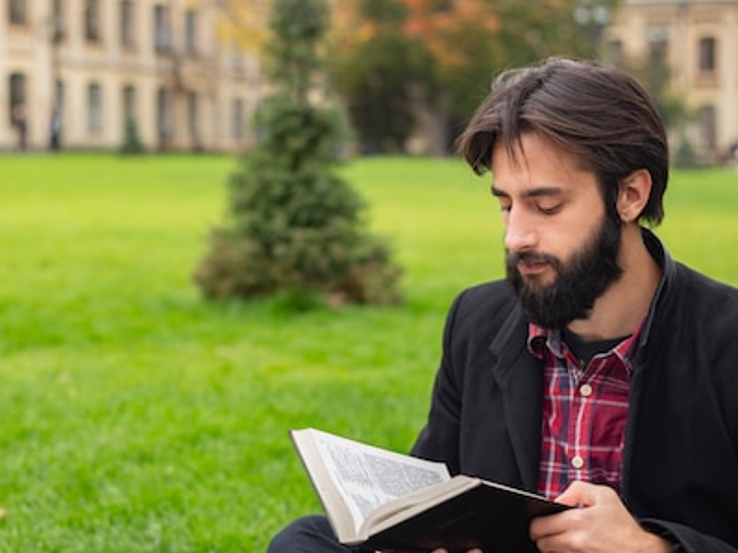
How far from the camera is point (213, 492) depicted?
5.63 metres

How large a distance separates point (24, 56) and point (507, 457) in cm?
5057

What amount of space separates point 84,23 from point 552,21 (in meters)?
19.2

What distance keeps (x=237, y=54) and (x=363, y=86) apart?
13104mm

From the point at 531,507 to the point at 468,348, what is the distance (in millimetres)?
679

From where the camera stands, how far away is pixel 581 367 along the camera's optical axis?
3.01 meters

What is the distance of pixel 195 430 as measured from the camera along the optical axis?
6647 mm

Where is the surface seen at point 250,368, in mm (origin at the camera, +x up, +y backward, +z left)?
(-576, -8373, 738)

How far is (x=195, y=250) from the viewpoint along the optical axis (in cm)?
1513

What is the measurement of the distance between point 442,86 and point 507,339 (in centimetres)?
4996

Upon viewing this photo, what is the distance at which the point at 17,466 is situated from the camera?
19.3ft

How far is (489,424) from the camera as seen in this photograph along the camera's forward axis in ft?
10.1

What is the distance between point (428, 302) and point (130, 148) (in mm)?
36467

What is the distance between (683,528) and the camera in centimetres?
267

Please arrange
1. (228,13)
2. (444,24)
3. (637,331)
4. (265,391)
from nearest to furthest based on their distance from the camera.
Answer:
(637,331), (265,391), (444,24), (228,13)

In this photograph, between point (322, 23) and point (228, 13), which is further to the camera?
point (228, 13)

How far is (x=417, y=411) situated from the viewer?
7225 millimetres

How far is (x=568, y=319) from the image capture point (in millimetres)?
2871

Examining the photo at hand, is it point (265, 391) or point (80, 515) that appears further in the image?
point (265, 391)

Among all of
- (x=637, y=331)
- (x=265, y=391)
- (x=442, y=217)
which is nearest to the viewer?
(x=637, y=331)

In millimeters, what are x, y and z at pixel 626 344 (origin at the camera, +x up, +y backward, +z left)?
(-149, -2943, -558)

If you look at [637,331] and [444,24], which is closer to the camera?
[637,331]

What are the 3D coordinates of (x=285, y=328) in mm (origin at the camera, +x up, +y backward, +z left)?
(-386, -10021, 620)
